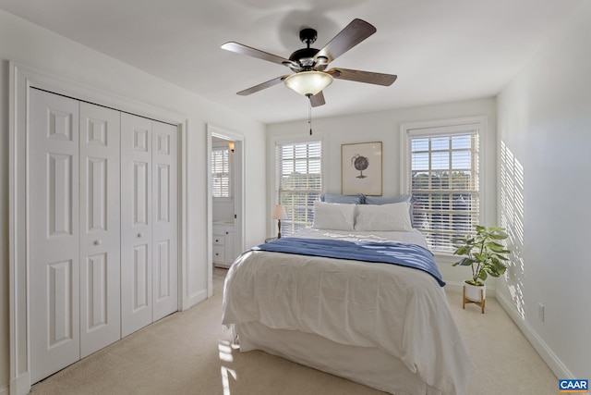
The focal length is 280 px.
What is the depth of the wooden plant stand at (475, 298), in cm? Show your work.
Edges: (483, 285), (483, 314)
True size ≈ 32.4 cm
Size in the image = 314 − 285 = 29 px
Depth = focal length × true size ÷ size in the image = 280 × 32.4 ÷ 29 = 312.8 cm
